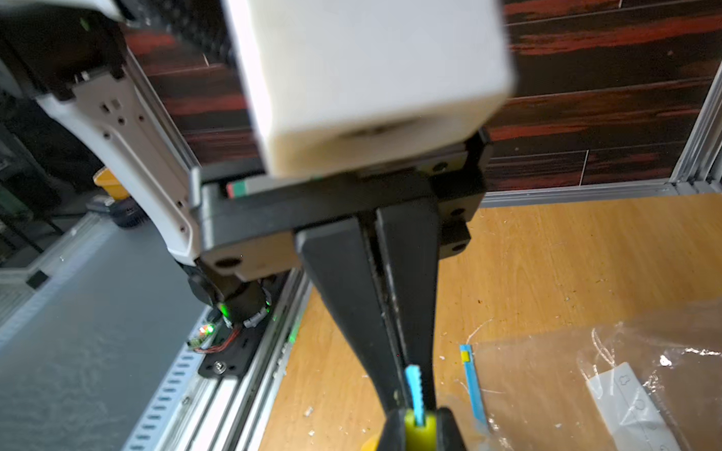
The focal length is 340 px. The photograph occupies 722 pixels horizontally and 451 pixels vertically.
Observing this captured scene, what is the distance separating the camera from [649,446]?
307 mm

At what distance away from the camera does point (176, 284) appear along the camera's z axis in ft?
2.211

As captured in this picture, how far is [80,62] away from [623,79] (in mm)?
692

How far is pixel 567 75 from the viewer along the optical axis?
0.526 meters

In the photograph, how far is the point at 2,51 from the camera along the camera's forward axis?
30.4cm

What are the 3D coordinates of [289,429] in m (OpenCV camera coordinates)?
(-0.084, 0.235, 0.433)

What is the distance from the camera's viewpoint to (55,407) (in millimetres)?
543

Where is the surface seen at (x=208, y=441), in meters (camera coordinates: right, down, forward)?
(-0.182, 0.247, 0.446)

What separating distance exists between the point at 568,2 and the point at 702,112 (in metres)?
0.301

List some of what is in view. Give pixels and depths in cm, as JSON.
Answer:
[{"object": "yellow slider", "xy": [417, 446], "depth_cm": 8.1}]

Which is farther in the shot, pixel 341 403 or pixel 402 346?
pixel 341 403

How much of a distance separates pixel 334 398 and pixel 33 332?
565 millimetres

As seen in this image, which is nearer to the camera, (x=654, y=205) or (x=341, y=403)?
(x=341, y=403)

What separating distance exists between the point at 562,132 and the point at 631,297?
0.977 feet

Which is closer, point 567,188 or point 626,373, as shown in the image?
point 626,373

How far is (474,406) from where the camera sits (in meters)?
0.383

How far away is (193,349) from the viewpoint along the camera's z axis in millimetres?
533

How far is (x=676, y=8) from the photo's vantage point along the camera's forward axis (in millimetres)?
439
